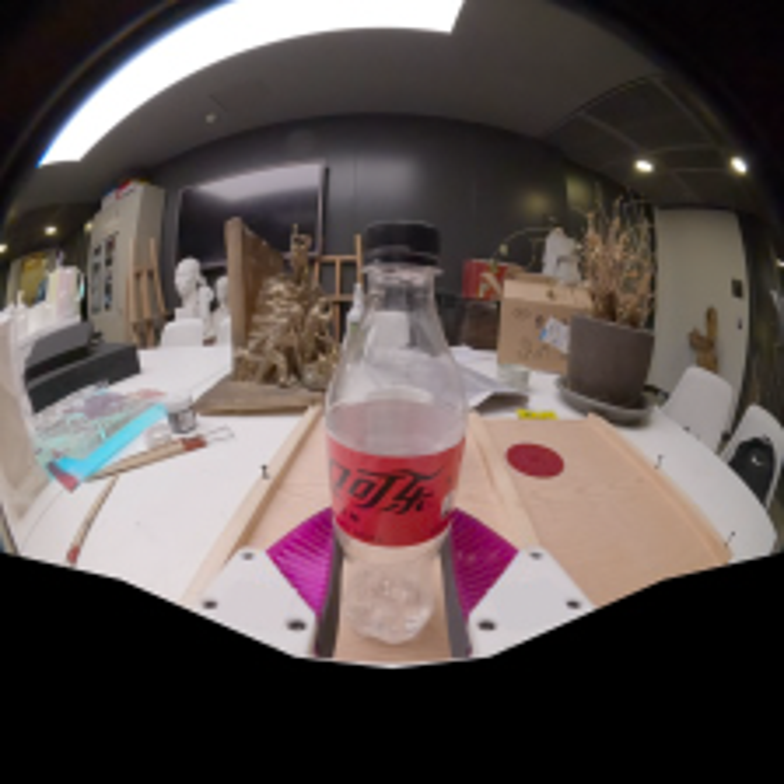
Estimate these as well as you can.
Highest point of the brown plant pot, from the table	7.4 inches
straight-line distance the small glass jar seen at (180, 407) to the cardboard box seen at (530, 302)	35.9 inches
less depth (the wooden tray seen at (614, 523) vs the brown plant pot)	The wooden tray
